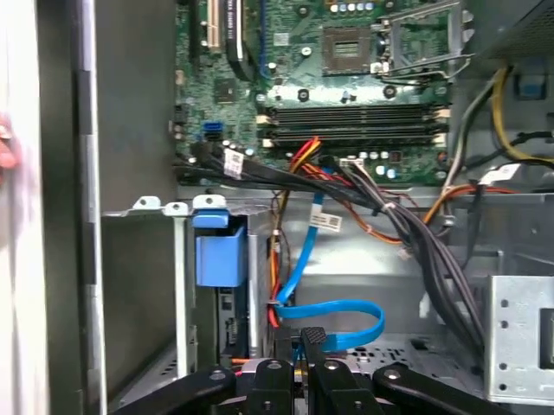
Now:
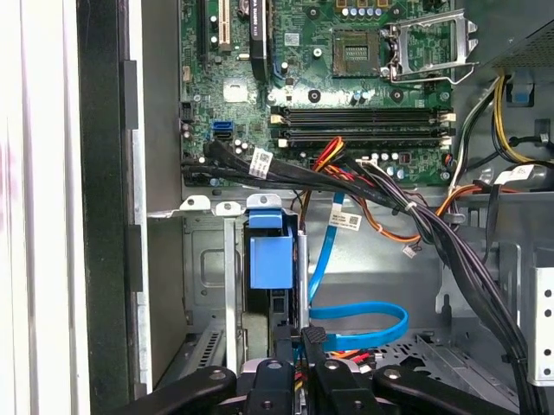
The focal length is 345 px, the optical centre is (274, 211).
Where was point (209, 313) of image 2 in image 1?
hidden
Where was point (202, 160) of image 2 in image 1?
[191, 160]
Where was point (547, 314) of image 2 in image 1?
[503, 325]
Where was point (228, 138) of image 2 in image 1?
[217, 139]
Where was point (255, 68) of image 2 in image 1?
[236, 70]
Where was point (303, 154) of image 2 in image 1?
[289, 153]
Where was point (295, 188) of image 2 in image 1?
[272, 188]
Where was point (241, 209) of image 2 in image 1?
[188, 209]
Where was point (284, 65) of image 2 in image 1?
[271, 65]
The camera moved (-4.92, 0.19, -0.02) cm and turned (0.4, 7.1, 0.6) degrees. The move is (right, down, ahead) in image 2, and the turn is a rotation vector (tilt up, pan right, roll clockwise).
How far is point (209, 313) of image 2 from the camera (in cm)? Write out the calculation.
Same point in image 1: hidden, so can't triangulate
Estimated depth: about 32.4 cm
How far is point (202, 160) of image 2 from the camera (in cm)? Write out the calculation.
Same point in image 1: (191, 160)
Lens distortion: small
Without the rotation = (191, 160) rotated by (-0.4, -7.1, -0.6) degrees = (144, 162)
Shift in x = 144 - 202 = -58 px
Pixels from centre = 144 - 274 = -130 px
Depth = (focal length * move right - pixels from centre * move ahead) / shift = (345 * (-4.92) - (-130) * (-0.02)) / (-58) = (-1697.4 - 2.6) / (-58) = -1700 / (-58) = 29.3 cm
